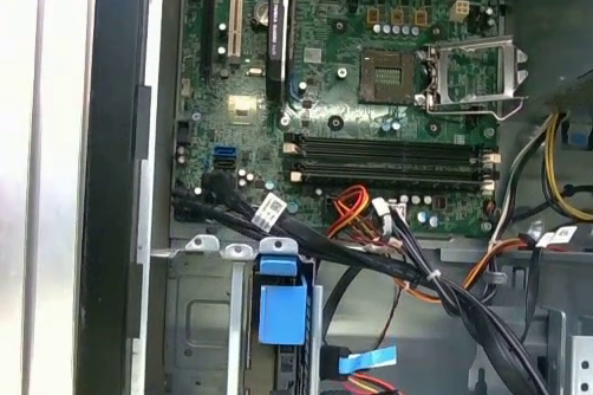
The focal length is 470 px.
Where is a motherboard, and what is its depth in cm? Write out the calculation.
Position in the image: (307, 76)
Opposite edges: (179, 74), (494, 91)
Apparent size = √((494 − 179)² + (91 − 74)²) = 315 px
Real size ≈ 24.0 cm
Depth = focal length × real size ÷ apparent size = 470 × 24.0 ÷ 315 = 35.8 cm
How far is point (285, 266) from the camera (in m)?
0.21
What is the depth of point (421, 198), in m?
0.35
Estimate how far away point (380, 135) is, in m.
0.36
